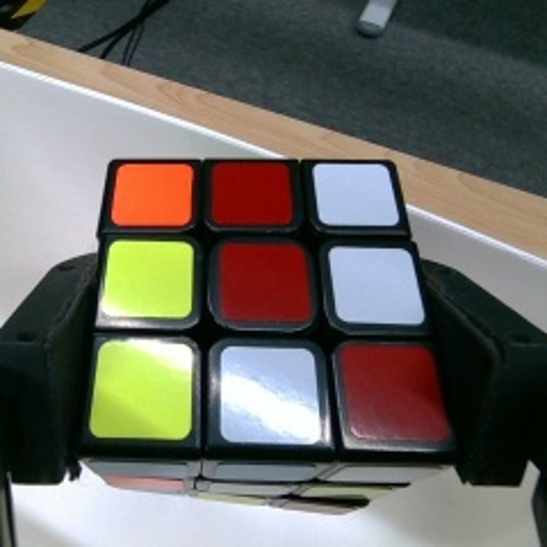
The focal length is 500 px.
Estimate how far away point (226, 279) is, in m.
0.090
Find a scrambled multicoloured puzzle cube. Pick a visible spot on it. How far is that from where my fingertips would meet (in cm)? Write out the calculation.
Where the fingertips would meet: at (247, 302), depth ≈ 11.2 cm
Scrambled multicoloured puzzle cube: at (265, 404), depth ≈ 7.9 cm
Forward = object depth - fingertip depth = 7.9 - 11.2 = -3.3 cm
Right of the fingertips ≈ 0.0 cm
Down from the fingertips ≈ 1.4 cm
Distance = √(forward² + right² + down²) = √((-3.3)² + 0.0² + 1.4²) = 3.6 cm
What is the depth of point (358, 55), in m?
1.272
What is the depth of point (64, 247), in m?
0.234
